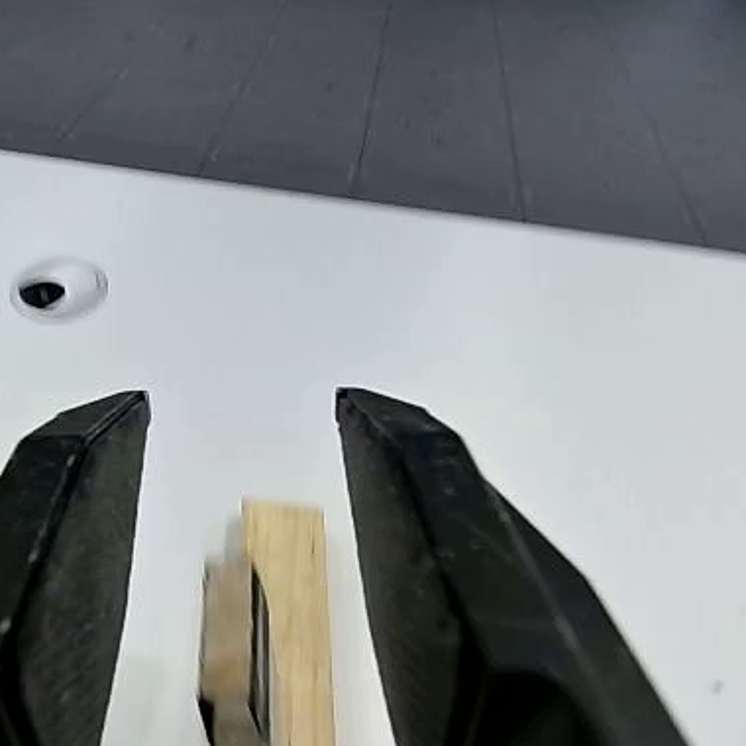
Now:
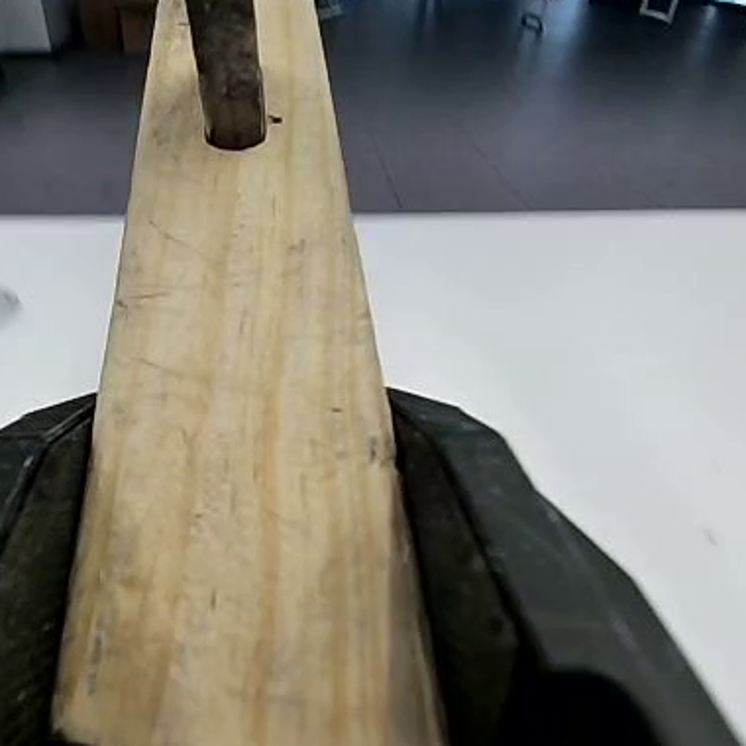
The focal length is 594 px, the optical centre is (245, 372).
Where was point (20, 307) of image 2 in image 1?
[108, 291]
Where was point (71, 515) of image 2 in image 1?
on the gripper
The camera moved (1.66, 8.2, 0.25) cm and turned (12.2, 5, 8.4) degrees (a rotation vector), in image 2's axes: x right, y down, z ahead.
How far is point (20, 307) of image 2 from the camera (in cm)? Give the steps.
Same point in image 1: (108, 291)
Lens distortion: small
Corrected for the turn = (108, 291) rotated by (-12.2, -5, -8.4) degrees = (51, 443)
Parallax in y = 443 - 307 = 136 px
Pixels from centre = 443 - 372 = 71 px
Depth = (focal length * move down - pixels from centre * move ahead) / parallax = (594 * 8.2 - 71 * 0.25) / 136 = (4870.8 - 17.75) / 136 = 4853.05 / 136 = 35.7 cm
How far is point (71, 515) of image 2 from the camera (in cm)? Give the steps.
Same point in image 1: it moves with the camera, so can't triangulate
Depth by eye ~ 7.4 cm
